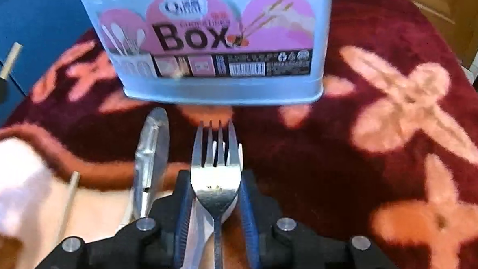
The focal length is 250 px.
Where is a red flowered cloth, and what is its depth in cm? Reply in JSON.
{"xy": [395, 157], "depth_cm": 14.2}
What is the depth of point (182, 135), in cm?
18.8
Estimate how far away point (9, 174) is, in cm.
18.3
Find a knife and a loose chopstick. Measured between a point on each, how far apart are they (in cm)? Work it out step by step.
Knife: at (150, 162), depth ≈ 16.7 cm
Loose chopstick: at (70, 199), depth ≈ 15.9 cm
Gap in the image plane ≈ 7.3 cm
Depth gap = 16.7 − 15.9 = 0.8 cm
Total distance = √(gap in the image plane² + depth gap²) = √(7.3² + 0.8²) = 7.3 cm
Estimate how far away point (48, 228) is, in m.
0.14
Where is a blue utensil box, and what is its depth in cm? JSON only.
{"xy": [213, 22], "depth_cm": 15.3}
